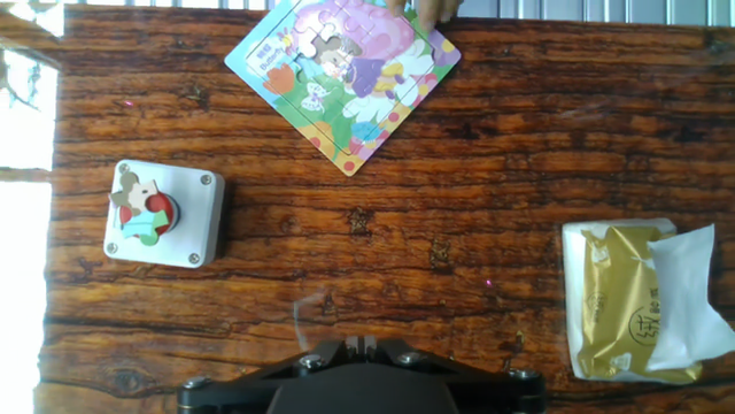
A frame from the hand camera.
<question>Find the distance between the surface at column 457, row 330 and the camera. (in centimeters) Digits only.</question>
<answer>45.4</answer>
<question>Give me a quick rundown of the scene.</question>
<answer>A dark wood-grain surface seen from above, with a colourful cartoon jigsaw near the top and someone's fingers at its edge. On the left is a pale box with a red button and a loose cartoon piece lying on it. On the right is a white and gold pack of tissues, and the black gripper shows at the bottom.</answer>
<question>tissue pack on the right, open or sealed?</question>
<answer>Open, tissue sticking out</answer>
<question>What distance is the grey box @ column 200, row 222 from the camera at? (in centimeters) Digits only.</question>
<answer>37.7</answer>
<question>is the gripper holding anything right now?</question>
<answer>No, nothing visible in it</answer>
